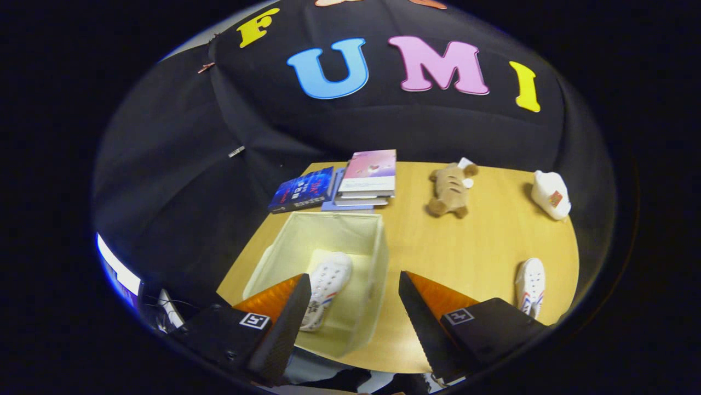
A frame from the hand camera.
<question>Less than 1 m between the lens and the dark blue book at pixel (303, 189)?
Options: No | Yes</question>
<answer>Yes</answer>
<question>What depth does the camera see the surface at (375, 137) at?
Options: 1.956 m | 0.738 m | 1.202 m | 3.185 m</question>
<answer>0.738 m</answer>
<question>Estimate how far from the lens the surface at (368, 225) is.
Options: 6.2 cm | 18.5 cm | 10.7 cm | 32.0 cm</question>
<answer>32.0 cm</answer>
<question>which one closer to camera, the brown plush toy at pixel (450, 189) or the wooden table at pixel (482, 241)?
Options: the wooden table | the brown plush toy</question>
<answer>the wooden table</answer>
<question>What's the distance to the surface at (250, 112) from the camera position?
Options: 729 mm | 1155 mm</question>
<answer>729 mm</answer>
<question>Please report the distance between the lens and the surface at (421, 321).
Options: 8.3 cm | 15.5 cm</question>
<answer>8.3 cm</answer>
